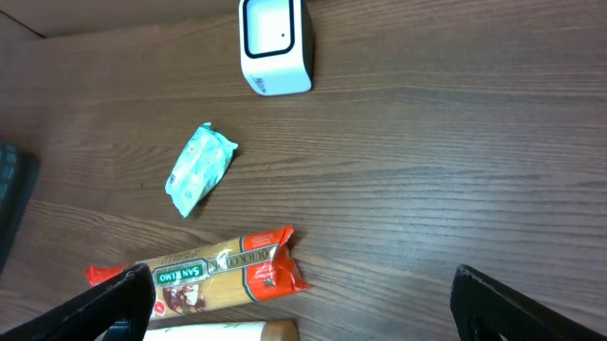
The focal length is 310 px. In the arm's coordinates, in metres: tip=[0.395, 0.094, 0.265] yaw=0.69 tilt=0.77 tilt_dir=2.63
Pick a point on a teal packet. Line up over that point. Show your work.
Teal packet: at (203, 161)
Spot straight below the gripper: (382, 264)
Gap right in the picture ≈ -0.238 m
Gap up in the picture ≈ 0.137 m
Picture right, in the arm's axes = (cos(yaw), sin(yaw)) = (cos(0.69), sin(0.69)) = (0.771, 0.637)
Picture up, in the arm's axes = (-sin(yaw), cos(yaw)) = (-0.637, 0.771)
Move = gap right × picture right + gap up × picture up = -0.238 × (0.771, 0.637) + 0.137 × (-0.637, 0.771) = (-0.271, -0.046) m
Goal = tip + move = (0.395, 0.094) + (-0.271, -0.046) = (0.124, 0.048) m
Length of the move = √((-0.271)² + (-0.046)²) = 0.275 m
Lined up before the move (within 0.02 m)? 0.275 ≥ 0.02, so no
